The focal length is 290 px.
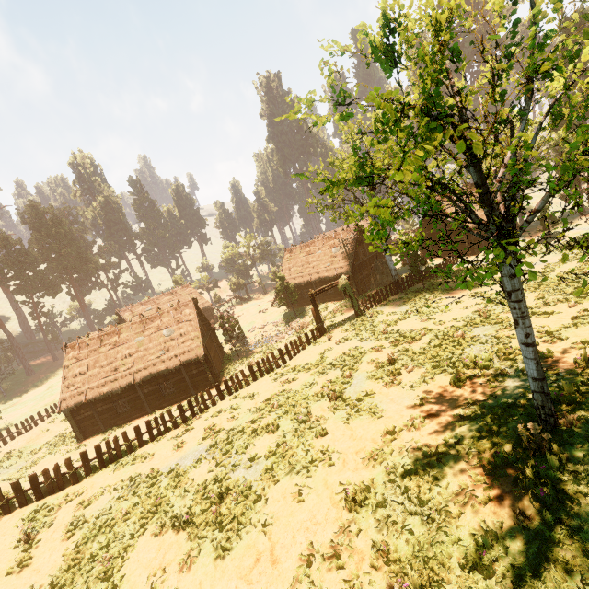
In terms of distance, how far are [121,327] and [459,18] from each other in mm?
30790

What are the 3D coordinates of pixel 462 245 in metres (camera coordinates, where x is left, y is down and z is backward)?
(-20.51, -6.01, -35.97)

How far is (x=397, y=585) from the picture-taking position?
584 cm

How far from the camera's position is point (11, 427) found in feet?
103

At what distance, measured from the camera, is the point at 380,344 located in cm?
1761

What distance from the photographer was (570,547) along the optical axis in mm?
5125

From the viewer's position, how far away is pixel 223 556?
8531 millimetres

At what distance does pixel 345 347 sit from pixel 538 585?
14775 millimetres

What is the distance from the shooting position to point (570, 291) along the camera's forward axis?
15.6 meters

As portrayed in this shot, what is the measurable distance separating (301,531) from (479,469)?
199 inches

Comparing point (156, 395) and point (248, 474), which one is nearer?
point (248, 474)

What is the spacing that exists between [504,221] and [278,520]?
10196 mm

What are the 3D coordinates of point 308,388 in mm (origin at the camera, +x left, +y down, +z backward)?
(-765, 5060, -15797)

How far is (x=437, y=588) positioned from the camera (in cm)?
559

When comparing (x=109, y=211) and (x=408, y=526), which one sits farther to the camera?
(x=109, y=211)

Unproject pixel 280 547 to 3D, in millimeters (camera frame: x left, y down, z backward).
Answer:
(392, 6950, -8102)

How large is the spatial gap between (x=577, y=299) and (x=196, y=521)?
19202mm

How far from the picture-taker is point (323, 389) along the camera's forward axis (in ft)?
48.6

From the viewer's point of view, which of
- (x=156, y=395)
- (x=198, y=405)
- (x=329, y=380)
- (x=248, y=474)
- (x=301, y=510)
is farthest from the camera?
(x=156, y=395)

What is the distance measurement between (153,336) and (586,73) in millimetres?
29321

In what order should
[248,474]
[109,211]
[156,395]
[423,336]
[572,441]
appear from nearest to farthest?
[572,441], [248,474], [423,336], [156,395], [109,211]

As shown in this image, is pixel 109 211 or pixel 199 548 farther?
pixel 109 211

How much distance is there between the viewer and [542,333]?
12.4 metres
